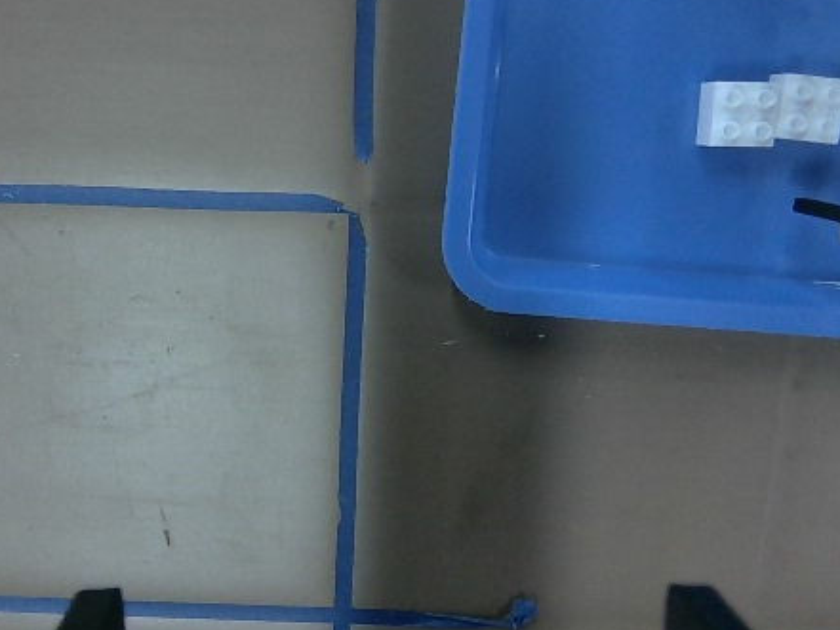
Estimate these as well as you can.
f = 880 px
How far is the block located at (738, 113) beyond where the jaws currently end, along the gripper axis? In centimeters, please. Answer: 29.2 cm
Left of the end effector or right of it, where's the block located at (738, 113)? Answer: Right
